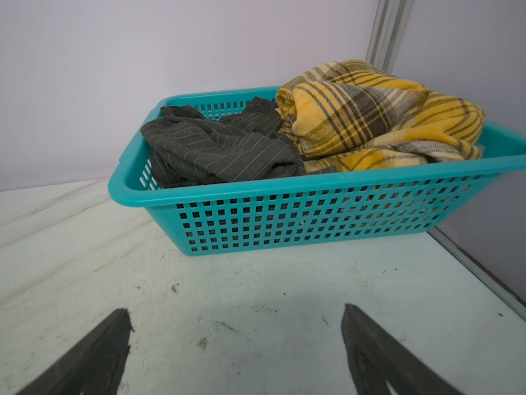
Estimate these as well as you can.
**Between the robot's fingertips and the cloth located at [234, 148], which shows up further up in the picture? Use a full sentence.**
The cloth located at [234, 148] is further up in the picture.

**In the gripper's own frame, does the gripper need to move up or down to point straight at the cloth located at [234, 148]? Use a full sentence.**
In gripper coordinates, the vertical direction toward the cloth located at [234, 148] is up.

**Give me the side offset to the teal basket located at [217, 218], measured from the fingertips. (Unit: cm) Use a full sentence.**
The lateral offset of the teal basket located at [217, 218] from the gripper fingertips is 1.1cm to the left.

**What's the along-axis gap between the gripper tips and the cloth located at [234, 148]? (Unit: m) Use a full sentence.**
The cloth located at [234, 148] lies ahead of the gripper tips, along the gripper axis, by 0.155m.

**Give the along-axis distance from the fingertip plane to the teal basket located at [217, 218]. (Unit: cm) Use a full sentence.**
The approach depth from the fingertips to the teal basket located at [217, 218] is about 10.0cm.

